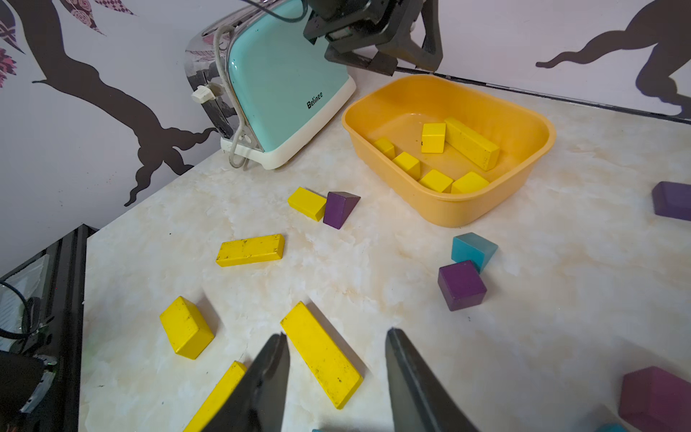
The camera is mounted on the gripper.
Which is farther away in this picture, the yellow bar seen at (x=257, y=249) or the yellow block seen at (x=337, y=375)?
The yellow bar

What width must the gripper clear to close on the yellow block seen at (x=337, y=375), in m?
Roughly 0.030 m

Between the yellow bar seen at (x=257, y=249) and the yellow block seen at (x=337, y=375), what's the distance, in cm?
Roughly 17.4 cm

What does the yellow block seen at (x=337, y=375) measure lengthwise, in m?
Roughly 0.091 m

